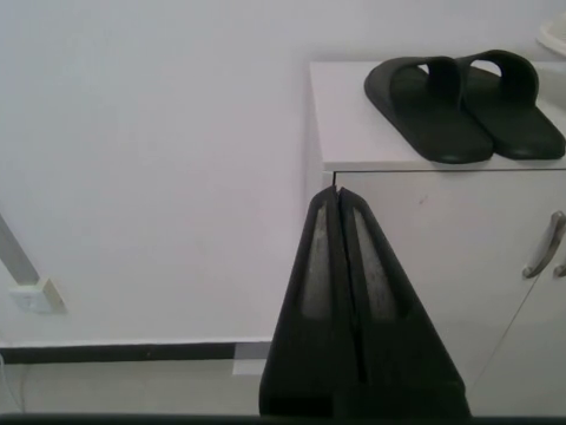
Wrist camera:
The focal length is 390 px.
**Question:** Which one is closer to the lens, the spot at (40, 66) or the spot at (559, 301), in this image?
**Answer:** The spot at (559, 301) is closest.

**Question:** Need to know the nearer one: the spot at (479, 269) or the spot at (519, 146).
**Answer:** I'd say the spot at (519, 146).

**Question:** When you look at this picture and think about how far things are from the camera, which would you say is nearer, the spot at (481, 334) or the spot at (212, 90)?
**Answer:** The spot at (481, 334) sits closer.

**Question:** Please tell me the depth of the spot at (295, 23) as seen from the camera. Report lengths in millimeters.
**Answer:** The depth is 467 millimetres.

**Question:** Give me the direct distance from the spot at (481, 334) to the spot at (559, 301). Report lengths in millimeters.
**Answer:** About 91 millimetres apart.

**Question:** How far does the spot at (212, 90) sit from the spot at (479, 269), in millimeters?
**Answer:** Straight line: 386 millimetres.

